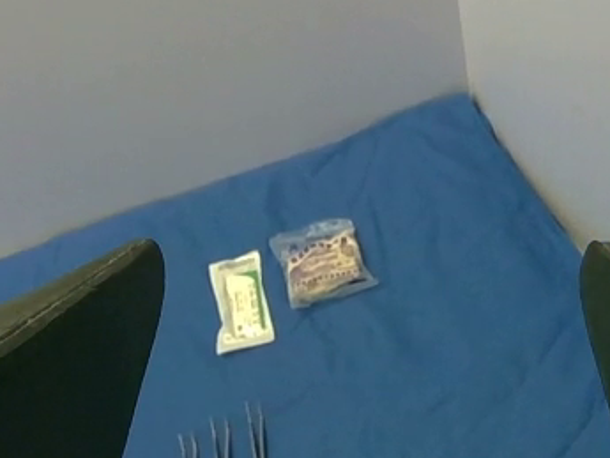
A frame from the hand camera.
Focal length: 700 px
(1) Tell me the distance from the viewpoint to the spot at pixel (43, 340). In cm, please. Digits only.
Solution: 10.3
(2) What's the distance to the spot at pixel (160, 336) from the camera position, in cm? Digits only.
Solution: 77.9
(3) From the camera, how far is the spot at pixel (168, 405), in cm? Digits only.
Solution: 71.7
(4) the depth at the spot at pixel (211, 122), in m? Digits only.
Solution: 0.881
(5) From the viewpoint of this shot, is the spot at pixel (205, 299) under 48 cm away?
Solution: No
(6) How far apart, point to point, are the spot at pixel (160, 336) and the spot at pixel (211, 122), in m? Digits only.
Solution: 0.271
